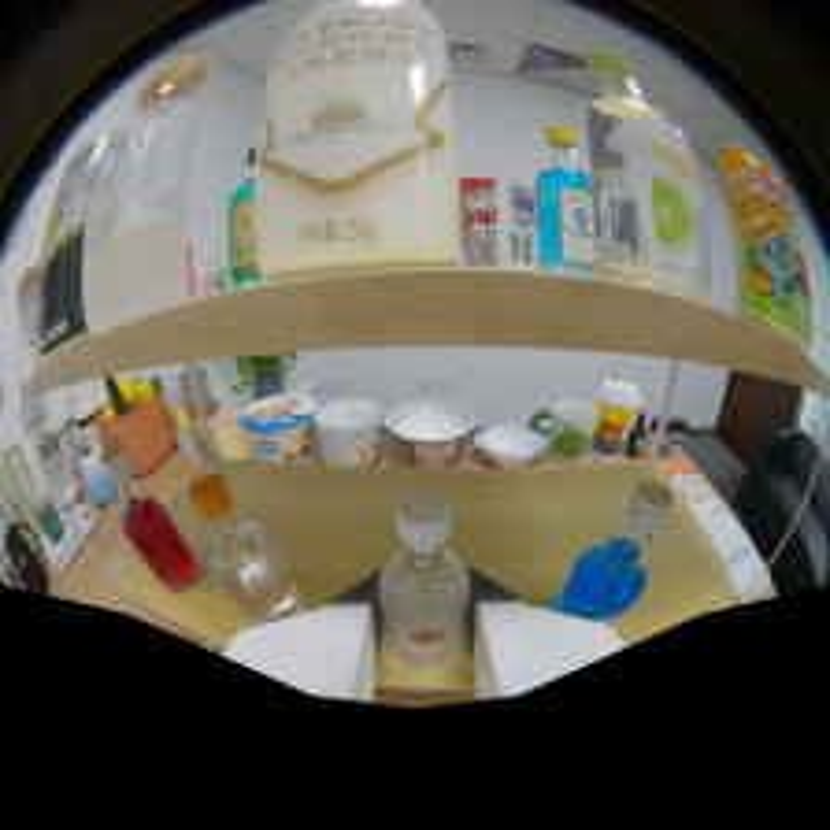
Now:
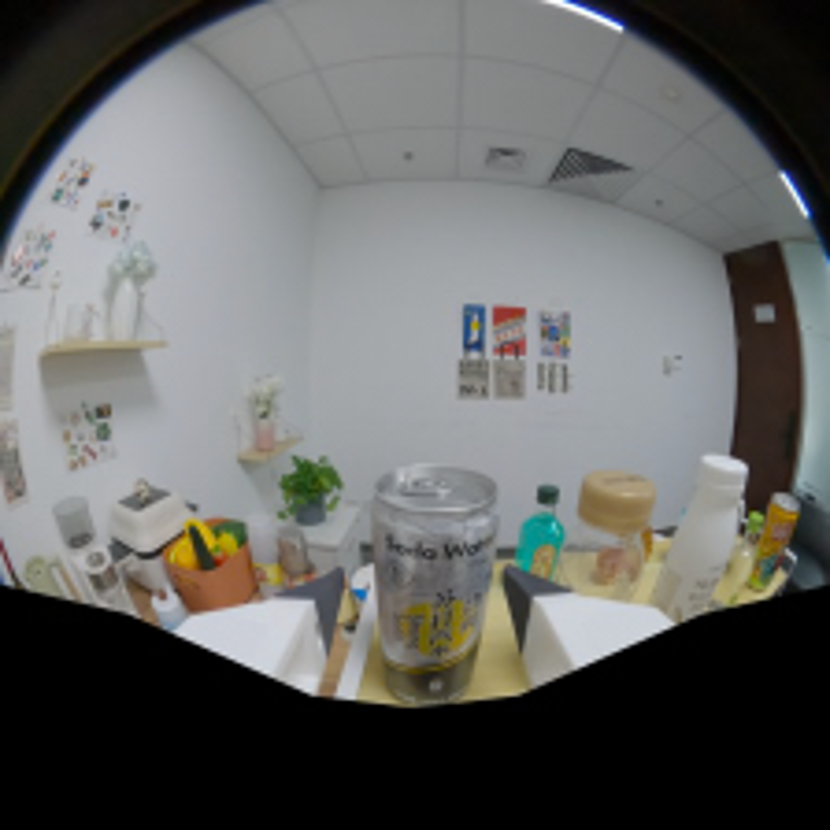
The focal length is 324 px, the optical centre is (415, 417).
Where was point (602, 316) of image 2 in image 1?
hidden
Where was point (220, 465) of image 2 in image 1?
hidden
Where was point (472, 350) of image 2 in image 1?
hidden
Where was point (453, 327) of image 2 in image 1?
hidden
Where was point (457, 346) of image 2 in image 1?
hidden
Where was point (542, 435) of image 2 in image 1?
hidden
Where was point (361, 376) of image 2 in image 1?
hidden
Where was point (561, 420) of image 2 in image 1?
hidden
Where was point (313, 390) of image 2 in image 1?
hidden
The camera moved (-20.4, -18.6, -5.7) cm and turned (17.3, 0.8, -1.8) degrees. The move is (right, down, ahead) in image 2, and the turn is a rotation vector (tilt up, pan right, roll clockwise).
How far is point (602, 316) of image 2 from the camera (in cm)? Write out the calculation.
In image 1: hidden, so can't triangulate
Estimated depth: about 178.5 cm
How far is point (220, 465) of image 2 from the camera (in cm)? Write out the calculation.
In image 1: hidden, so can't triangulate
Estimated depth: about 108.3 cm
